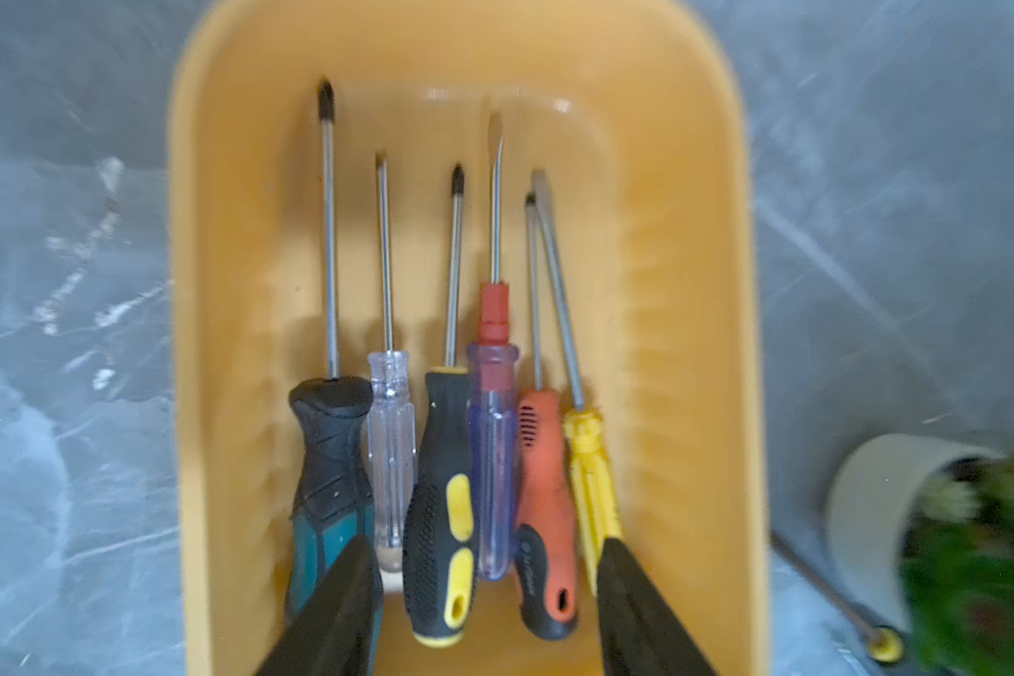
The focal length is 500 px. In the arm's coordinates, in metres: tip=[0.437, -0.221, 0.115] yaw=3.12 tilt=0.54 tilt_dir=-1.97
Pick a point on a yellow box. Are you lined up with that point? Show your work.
Yellow box: pixel (199, 469)
Spot straight below the gripper: (426, 444)
Error right in the picture ~ -0.061 m
Error up in the picture ~ 0.009 m (measured parallel to the ground, though from here the point appears below the landing spot)
Picture right, in the arm's axes = (cos(yaw), sin(yaw)) = (cos(3.12), sin(3.12)) = (-1.000, 0.022)
Picture up, in the arm's axes = (-sin(yaw), cos(yaw)) = (-0.022, -1.000)
Move = error right * picture right + error up * picture up = -0.061 * (-1.000, 0.022) + 0.009 * (-0.022, -1.000) = (0.061, -0.010) m
Target = tip + move = (0.437, -0.221) + (0.061, -0.010) = (0.498, -0.231) m
Length of the move = sqrt(0.061**2 + (-0.010)**2) = 0.062 m
Lined up (within 0.02 m)? 0.062 >= 0.02, so no
